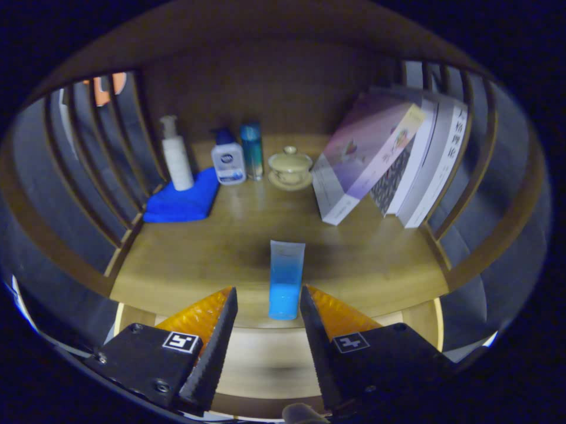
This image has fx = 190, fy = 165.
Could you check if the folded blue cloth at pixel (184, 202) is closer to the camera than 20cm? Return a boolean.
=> False
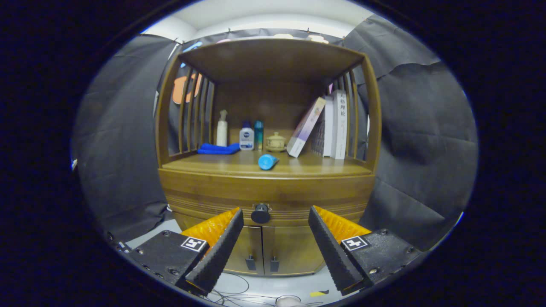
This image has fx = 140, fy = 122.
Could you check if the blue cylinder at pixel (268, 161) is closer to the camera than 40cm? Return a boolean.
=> True
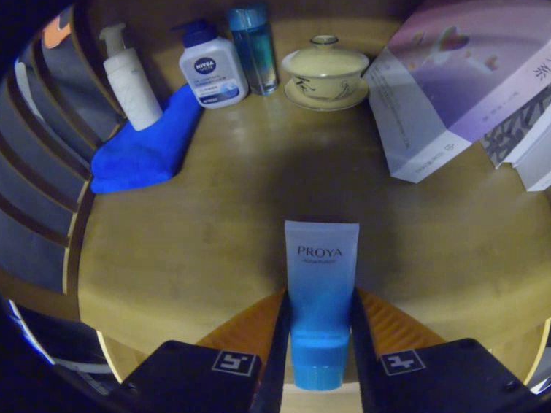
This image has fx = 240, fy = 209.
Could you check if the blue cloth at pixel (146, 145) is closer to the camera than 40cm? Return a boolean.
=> True
